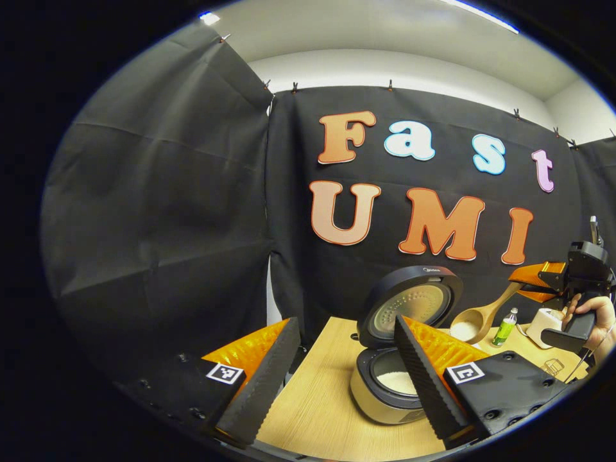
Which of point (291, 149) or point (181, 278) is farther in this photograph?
point (291, 149)

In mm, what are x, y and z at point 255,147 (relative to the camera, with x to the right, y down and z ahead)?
(-278, -473, 935)

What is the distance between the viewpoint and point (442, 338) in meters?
0.090

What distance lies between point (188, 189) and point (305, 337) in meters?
1.087

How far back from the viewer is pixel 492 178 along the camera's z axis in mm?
627

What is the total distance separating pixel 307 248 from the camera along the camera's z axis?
3.416 feet

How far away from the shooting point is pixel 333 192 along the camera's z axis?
3.020 ft

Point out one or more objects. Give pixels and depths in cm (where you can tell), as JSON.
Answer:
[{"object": "rice cooker", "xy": [375, 401]}, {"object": "wooden spoon", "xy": [478, 321], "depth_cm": 24.5}]

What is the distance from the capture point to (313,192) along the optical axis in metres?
0.961

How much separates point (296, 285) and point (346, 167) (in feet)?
2.425

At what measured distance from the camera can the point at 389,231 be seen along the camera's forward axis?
830 mm

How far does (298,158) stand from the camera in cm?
101.0

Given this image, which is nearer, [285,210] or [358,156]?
[358,156]

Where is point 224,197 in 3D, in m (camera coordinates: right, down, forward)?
(-0.336, -0.149, 0.758)

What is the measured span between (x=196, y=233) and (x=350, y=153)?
0.750 metres

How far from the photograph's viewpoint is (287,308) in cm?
108.3

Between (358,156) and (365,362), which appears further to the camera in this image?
(358,156)

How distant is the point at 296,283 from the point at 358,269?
0.371 meters
